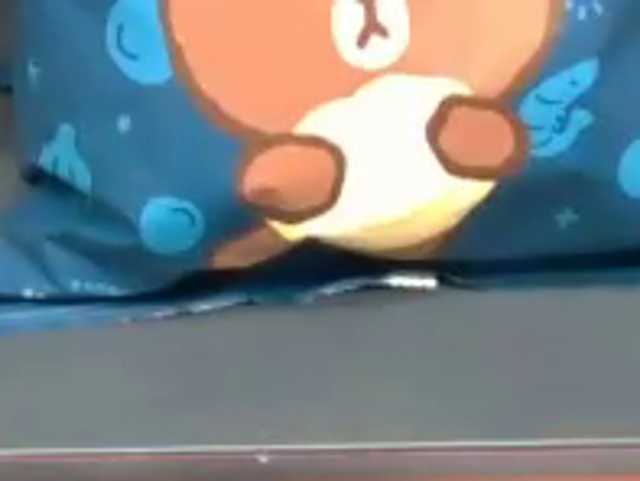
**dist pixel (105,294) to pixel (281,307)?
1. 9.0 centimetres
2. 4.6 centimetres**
2. 4.6 centimetres

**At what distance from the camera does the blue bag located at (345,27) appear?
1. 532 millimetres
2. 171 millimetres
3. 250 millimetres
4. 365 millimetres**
3. 250 millimetres

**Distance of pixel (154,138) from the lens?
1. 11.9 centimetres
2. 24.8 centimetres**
2. 24.8 centimetres

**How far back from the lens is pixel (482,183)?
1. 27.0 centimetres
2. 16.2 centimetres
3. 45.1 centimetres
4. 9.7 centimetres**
1. 27.0 centimetres

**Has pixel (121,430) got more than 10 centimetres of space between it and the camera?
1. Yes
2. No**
1. Yes

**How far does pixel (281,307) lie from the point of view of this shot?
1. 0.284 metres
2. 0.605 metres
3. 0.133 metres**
1. 0.284 metres

